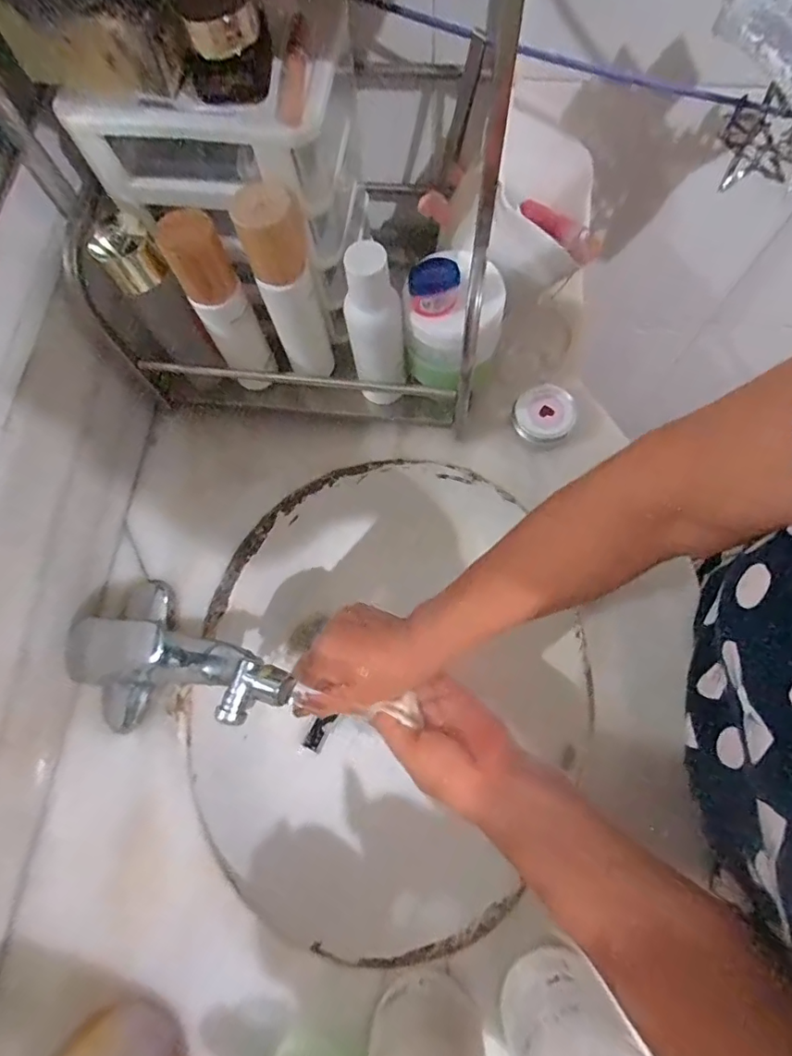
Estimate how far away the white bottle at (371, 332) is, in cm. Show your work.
Edges: (369, 239), (378, 405)
Actual size ≈ 13.0 cm
Size in the image = sqrt((378 - 369)^2 + (405 - 239)^2) = 166 px
Focal length ≈ 520 px
Distance = focal length * actual size / size in the image = 520 * 13.0 / 166 = 40.7 cm
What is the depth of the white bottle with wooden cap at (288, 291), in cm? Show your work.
Edges: (255, 181), (329, 377)
Actual size ≈ 16.0 cm
Size in the image = sqrt((329 - 255)^2 + (377 - 181)^2) = 210 px
Distance = focal length * actual size / size in the image = 520 * 16.0 / 210 = 39.6 cm
